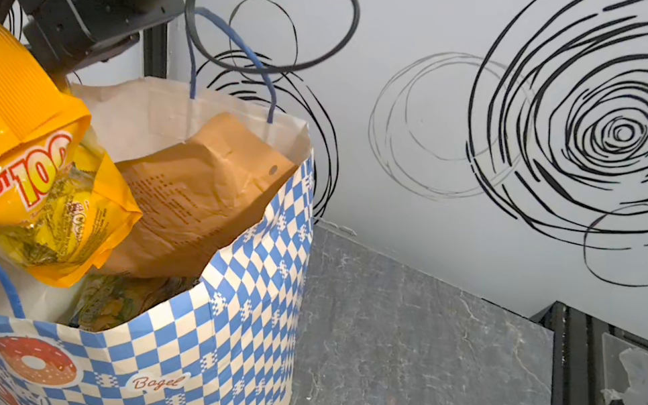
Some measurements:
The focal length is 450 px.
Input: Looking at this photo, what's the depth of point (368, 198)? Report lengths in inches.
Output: 30.2 in from the camera.
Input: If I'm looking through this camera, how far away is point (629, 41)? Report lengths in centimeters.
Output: 58.4 cm from the camera.
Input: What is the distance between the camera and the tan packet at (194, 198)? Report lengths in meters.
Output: The depth is 0.301 m.
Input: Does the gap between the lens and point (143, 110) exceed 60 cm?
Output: no
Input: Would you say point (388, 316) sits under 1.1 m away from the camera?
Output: yes
